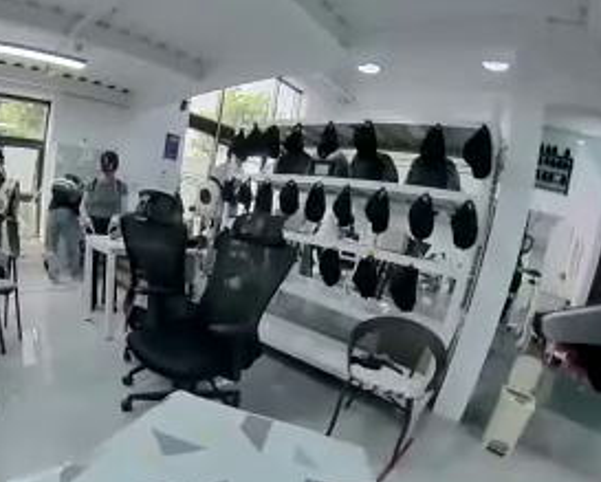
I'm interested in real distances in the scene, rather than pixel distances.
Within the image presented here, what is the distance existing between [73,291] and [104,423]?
252.7 cm

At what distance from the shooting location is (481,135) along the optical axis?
1.790 metres

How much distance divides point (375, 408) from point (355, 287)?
840mm

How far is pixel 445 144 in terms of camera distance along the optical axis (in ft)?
6.981

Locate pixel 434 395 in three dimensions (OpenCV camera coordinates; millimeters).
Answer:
(1069, 1124, 2324)

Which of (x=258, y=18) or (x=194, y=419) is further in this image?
(x=258, y=18)

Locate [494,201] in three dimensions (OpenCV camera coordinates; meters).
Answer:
(1.331, -0.315, 2.255)

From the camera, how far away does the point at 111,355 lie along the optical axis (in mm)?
1983

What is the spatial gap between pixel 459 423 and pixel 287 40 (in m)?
3.634

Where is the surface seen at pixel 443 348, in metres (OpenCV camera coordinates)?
(0.806, 0.560, 1.738)

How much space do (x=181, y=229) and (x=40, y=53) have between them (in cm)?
279.1

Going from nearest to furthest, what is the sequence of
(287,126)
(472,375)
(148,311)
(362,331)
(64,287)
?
(148,311)
(362,331)
(472,375)
(287,126)
(64,287)

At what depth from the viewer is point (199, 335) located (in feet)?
5.167

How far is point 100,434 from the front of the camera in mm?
1184

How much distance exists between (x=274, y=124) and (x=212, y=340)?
1789 millimetres

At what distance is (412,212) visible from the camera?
1.952m

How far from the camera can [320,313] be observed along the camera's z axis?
3070 mm

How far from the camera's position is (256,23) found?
2923 mm

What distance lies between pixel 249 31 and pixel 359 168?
1916 mm

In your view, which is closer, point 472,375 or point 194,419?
point 194,419

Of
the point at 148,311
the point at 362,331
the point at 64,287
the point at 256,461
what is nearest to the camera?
the point at 256,461

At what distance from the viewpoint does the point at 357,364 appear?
174.0 cm

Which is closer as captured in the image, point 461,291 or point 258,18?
point 461,291
